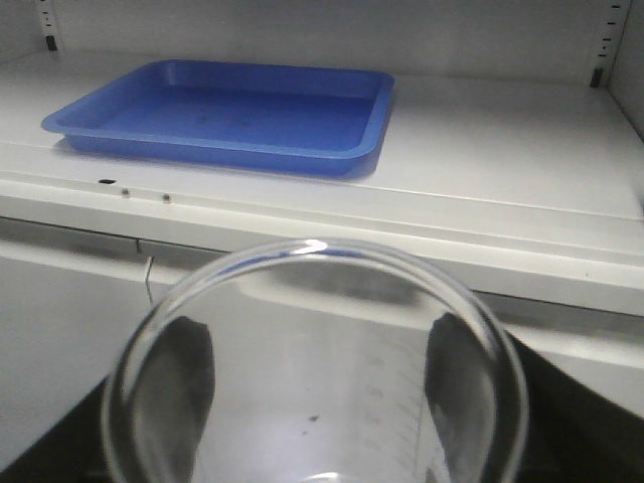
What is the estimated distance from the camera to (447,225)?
1.268 feet

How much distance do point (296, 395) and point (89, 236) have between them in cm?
37.7

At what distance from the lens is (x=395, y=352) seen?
11.5 centimetres

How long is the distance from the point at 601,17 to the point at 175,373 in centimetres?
72.0

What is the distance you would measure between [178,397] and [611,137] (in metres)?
0.562

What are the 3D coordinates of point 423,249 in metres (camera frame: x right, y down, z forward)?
(0.074, 0.017, 0.368)

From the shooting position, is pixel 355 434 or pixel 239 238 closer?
pixel 355 434

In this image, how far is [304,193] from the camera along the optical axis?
0.429 meters

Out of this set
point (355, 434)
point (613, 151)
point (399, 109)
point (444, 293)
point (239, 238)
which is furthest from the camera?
point (399, 109)

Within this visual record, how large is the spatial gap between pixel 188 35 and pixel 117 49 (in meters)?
0.137

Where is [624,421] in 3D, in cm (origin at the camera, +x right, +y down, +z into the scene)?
(4.3, 2.8, 7.2)

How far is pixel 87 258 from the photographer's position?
0.457 meters

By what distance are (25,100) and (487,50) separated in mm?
611

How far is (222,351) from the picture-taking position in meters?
0.118

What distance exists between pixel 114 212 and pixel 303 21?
17.77 inches

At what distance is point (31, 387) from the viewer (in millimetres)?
580

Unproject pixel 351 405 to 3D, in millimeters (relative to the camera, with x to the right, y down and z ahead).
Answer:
(7, 44, 124)

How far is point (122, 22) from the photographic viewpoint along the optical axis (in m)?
0.805

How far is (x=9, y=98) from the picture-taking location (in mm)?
645

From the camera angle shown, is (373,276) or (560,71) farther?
(560,71)

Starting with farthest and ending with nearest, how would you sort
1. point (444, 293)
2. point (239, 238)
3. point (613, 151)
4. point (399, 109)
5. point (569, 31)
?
point (569, 31) → point (399, 109) → point (613, 151) → point (239, 238) → point (444, 293)

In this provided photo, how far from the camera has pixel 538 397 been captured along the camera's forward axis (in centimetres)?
8.3

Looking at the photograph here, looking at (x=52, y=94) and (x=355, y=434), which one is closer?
(x=355, y=434)
